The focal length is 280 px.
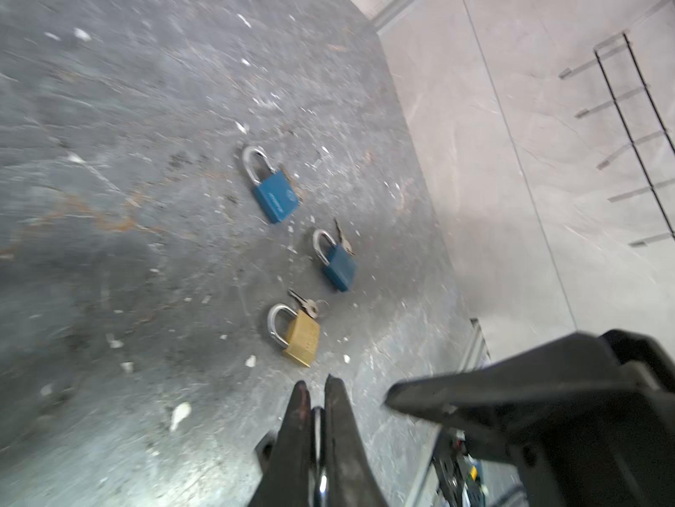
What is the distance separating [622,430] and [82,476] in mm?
211

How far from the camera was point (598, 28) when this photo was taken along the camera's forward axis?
516 millimetres

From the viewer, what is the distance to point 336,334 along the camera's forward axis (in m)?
0.281

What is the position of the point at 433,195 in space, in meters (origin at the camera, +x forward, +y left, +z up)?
(0.716, -0.235, 0.137)

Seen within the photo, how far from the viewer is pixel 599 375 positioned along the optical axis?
0.102 m

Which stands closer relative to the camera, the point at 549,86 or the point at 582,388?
the point at 582,388

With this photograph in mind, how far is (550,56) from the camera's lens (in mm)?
557

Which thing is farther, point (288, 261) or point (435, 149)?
point (435, 149)

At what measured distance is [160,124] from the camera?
183 mm

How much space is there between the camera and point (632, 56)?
49.9 centimetres

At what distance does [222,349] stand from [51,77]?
0.173m

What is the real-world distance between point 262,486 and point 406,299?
38.3 centimetres

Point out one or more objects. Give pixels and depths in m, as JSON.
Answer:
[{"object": "brass lock", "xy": [301, 338], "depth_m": 0.229}, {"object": "blue lock", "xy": [274, 195], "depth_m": 0.237}]

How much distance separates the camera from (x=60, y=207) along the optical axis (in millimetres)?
132

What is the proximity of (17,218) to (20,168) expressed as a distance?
0.92 inches

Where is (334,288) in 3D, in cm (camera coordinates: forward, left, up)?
(29.5, 0.4, -3.3)

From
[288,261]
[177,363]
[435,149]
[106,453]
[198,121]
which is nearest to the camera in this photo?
[106,453]

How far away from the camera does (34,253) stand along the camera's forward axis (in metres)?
0.122
